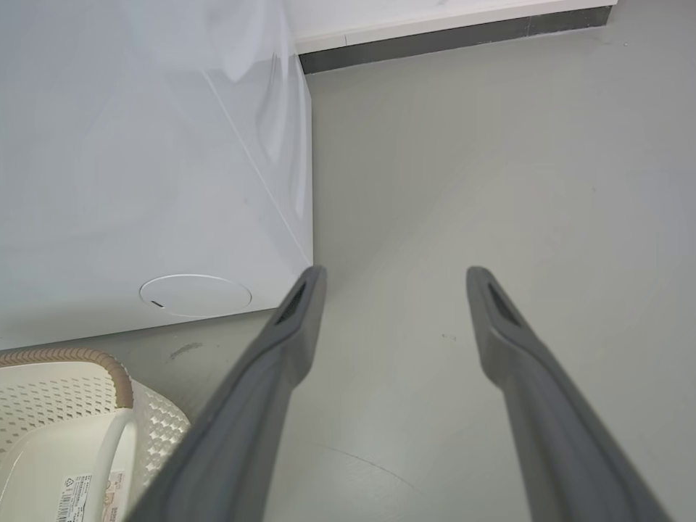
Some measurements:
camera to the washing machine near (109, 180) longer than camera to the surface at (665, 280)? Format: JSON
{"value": false}

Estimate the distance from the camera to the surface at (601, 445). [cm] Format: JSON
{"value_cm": 5.9}

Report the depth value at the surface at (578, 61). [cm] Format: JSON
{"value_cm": 67.8}

